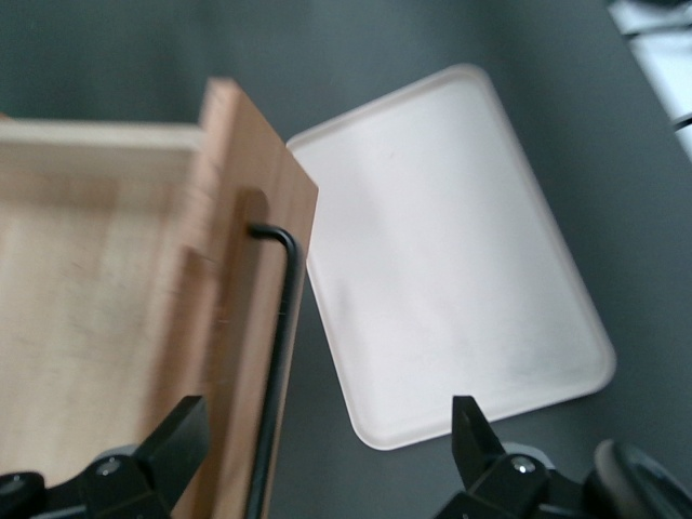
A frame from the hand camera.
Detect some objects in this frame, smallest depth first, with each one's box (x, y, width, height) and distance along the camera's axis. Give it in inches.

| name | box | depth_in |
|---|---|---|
| wooden drawer | [0, 80, 317, 438] | 11.5 |
| white rectangular tray | [289, 65, 326, 385] | 18.3 |

